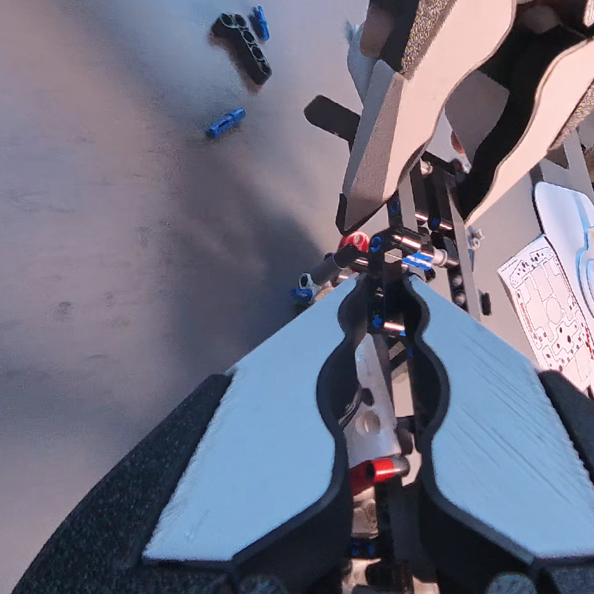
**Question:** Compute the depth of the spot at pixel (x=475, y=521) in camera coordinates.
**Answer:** That's 6.2 cm.

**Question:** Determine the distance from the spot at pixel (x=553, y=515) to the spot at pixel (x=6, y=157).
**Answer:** It's about 18.6 cm.

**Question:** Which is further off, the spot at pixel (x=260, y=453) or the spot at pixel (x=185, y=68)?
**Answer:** The more distant is the spot at pixel (x=185, y=68).

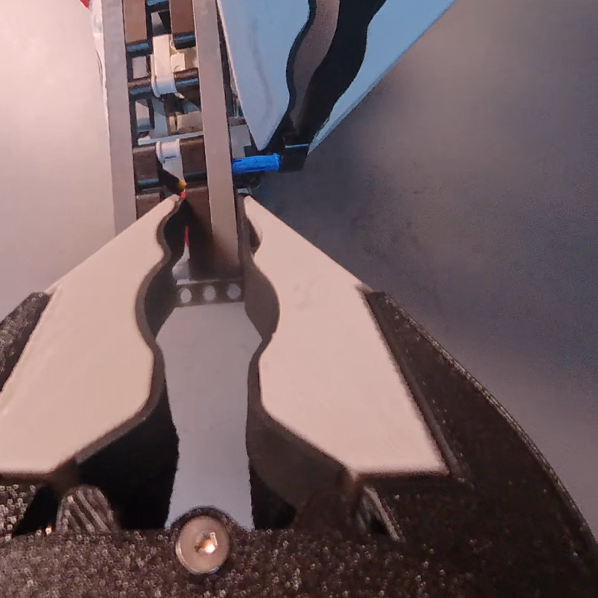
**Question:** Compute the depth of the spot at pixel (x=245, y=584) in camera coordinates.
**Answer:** That's 5.2 cm.

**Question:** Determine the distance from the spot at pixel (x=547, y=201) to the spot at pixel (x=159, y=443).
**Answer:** It's about 19.6 cm.

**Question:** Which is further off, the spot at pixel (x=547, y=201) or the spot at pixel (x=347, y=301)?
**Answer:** The more distant is the spot at pixel (x=547, y=201).

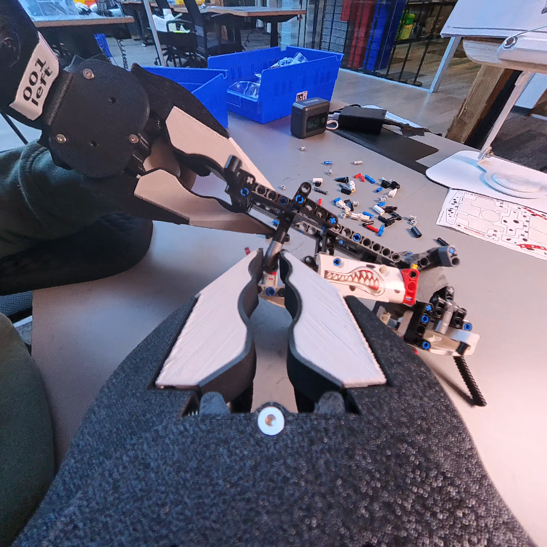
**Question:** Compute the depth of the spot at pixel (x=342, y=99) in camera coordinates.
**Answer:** That's 296.6 cm.

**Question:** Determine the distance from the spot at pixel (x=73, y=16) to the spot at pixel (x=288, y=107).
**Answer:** It's about 264.0 cm.

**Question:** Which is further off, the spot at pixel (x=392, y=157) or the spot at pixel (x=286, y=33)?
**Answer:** The more distant is the spot at pixel (x=286, y=33).

